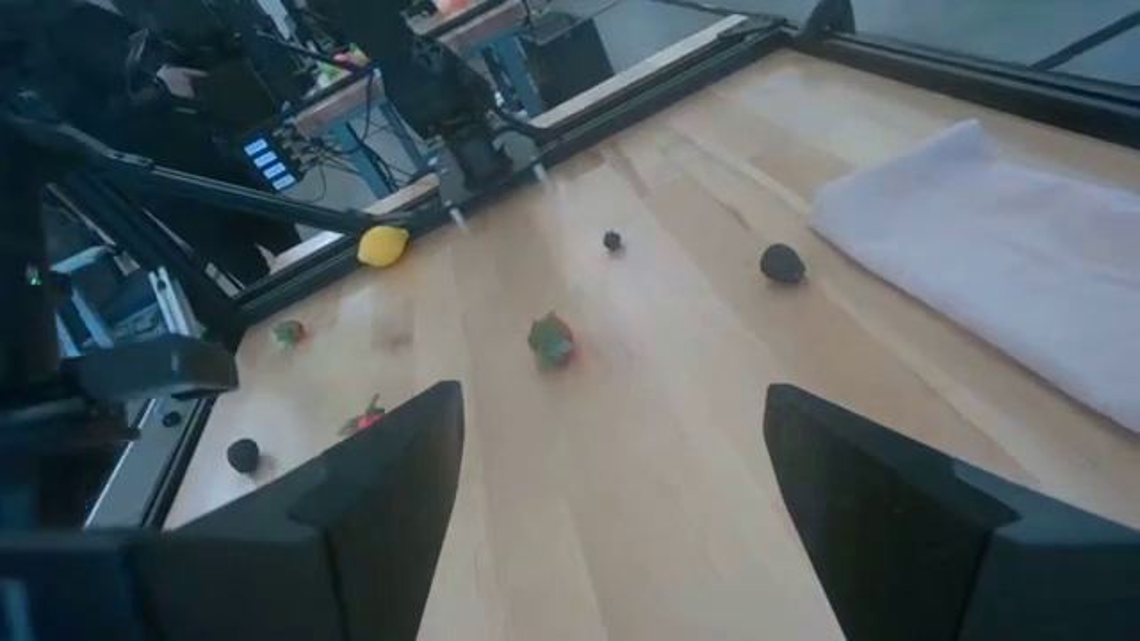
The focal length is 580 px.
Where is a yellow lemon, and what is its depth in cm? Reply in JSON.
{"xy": [385, 239], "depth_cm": 64.7}
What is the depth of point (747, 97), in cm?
61.3
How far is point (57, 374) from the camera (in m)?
0.229
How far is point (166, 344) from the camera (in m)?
0.219
